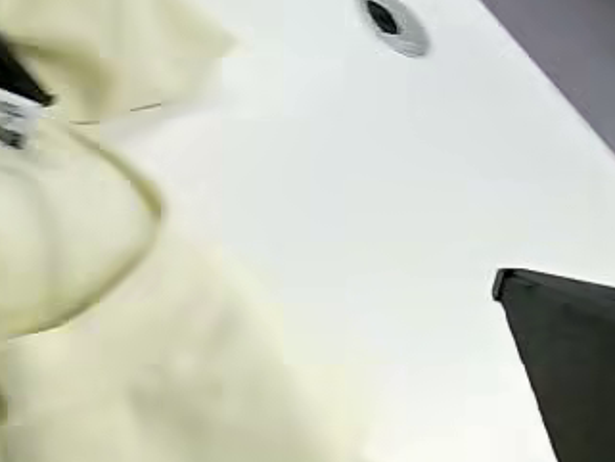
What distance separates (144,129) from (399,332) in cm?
13.5

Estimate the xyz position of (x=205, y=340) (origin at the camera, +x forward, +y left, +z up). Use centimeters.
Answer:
(16.9, 3.0, -3.2)

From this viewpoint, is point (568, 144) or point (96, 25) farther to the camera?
point (568, 144)

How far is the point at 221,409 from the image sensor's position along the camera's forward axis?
165 mm

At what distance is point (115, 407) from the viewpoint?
0.15 meters

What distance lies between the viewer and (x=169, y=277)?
17.2 centimetres

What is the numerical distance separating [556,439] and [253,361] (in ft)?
0.33

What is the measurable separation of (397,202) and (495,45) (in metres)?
0.23

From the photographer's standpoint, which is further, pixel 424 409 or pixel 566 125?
pixel 566 125

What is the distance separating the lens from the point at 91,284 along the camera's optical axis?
0.16 metres

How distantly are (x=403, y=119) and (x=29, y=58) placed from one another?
0.21m

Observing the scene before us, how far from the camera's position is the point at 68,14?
194mm

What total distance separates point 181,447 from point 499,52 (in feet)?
1.31

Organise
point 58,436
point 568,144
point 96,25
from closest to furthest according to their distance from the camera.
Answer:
point 58,436 → point 96,25 → point 568,144

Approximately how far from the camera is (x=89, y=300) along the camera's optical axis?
0.521 ft

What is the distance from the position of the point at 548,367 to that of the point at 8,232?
0.13m

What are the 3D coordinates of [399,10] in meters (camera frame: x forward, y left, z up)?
(0.409, -0.060, 0.148)

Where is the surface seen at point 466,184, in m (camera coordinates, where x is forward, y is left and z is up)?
(0.343, -0.087, 0.026)

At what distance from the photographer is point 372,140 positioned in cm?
31.5

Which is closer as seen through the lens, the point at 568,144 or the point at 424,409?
the point at 424,409

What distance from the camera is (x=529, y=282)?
9.6cm

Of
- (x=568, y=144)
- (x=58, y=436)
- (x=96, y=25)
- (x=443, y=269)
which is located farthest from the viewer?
(x=568, y=144)

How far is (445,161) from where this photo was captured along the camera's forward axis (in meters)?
0.34
